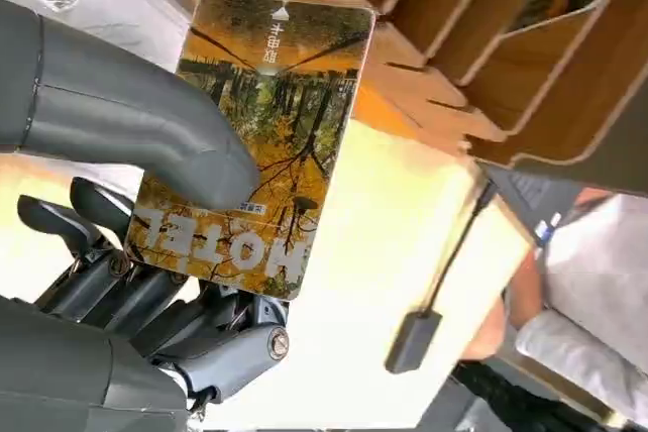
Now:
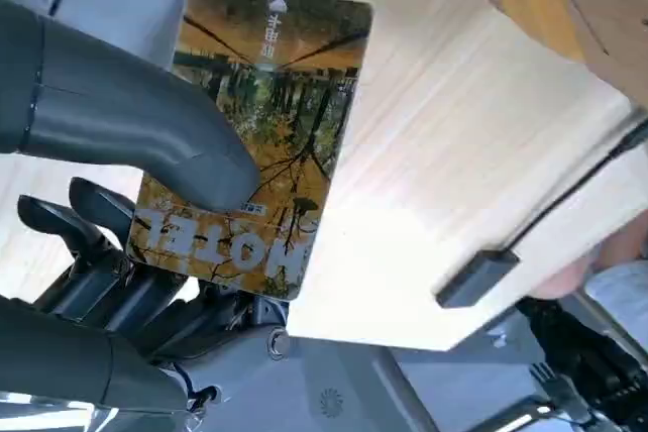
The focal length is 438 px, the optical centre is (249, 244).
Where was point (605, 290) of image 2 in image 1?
[530, 342]
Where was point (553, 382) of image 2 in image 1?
out of view
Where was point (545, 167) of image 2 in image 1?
[431, 231]
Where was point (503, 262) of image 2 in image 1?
[429, 320]
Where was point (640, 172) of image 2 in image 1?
[503, 227]
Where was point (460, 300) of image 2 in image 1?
[405, 364]
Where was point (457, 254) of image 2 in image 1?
[390, 319]
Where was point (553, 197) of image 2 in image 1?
[448, 256]
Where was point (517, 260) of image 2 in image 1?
[440, 317]
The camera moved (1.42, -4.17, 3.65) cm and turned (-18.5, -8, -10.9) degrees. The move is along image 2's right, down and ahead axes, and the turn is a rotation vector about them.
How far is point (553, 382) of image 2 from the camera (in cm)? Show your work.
In image 1: out of view, so can't triangulate
Estimated depth: about 163.3 cm
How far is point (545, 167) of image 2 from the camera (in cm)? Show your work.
In image 1: (431, 231)
Lens distortion: small
With the camera's turn undone = (431, 231) rotated by (18.5, 8, 10.9) degrees = (534, 124)
Disparity in y = 124 - 167 = -43 px
Pixels from centre = 124 - 244 = -120 px
Depth = (focal length * move down - pixels from centre * move ahead) / disparity = (438 * (-4.17) - (-120) * 3.65) / (-43) = (-1826.46 - (-438)) / (-43) = -1388.46 / (-43) = 32.3 cm
